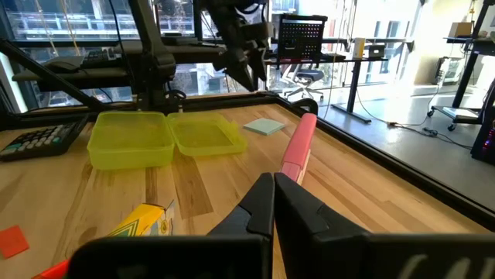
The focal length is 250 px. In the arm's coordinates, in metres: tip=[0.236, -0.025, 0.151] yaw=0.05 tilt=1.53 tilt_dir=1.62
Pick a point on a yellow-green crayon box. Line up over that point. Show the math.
Yellow-green crayon box: at (148, 222)
Where the gripper would land: below the image
Gap right in the image ≈ -0.102 m
Gap up in the image ≈ 0.084 m
Image right, in the arm's axes = (cos(yaw), sin(yaw)) = (cos(0.05), sin(0.05)) = (0.999, 0.050)
Image up, in the arm's axes = (-sin(yaw), cos(yaw)) = (-0.050, 0.999)
Move = gap right × image right + gap up × image up = -0.102 × (0.999, 0.050) + 0.084 × (-0.050, 0.999) = (-0.106, 0.079) m
Goal = tip + move = (0.236, -0.025) + (-0.106, 0.079) = (0.130, 0.054) m
Distance to move = √((-0.106)² + 0.079²) = 0.132 m
Lined up before moving (within 0.02 m)? 0.132 ≥ 0.02, so no
